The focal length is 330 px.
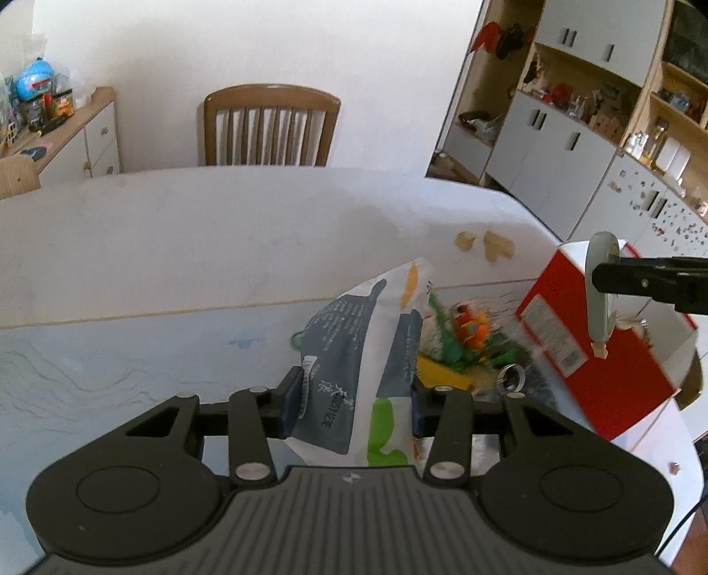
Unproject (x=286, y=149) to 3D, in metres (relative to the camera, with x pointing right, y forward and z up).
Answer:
(-0.234, 1.096, 0.523)

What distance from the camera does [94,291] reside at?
271 mm

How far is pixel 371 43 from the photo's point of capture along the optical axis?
0.93 metres

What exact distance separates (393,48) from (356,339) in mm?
1243

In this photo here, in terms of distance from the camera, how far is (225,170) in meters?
0.48

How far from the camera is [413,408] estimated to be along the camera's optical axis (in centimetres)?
11.0

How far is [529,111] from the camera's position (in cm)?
195.3

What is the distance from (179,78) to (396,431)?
1168 mm

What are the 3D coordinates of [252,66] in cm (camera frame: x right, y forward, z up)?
(-32.6, 86.7, 75.6)

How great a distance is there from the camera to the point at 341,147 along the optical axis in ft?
4.00

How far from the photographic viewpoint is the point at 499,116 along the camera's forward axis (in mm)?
2360

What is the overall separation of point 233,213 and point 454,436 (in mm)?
403

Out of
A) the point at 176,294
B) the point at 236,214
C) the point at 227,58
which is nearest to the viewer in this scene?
the point at 176,294

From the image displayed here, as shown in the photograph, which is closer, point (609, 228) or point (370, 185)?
point (370, 185)

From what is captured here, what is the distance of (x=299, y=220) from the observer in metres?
0.42

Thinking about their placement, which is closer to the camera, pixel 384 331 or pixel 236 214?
pixel 384 331

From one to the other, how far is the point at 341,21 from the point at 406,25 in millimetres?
247

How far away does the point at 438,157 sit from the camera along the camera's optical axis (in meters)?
2.77

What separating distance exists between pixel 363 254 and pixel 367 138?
1.01 meters

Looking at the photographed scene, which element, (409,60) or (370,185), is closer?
(370,185)

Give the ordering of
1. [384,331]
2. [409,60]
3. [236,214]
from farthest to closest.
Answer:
[409,60] > [236,214] > [384,331]

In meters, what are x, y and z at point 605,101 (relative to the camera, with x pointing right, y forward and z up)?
(1.836, 1.553, 1.403)

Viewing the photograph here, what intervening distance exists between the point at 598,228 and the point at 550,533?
227.4 centimetres
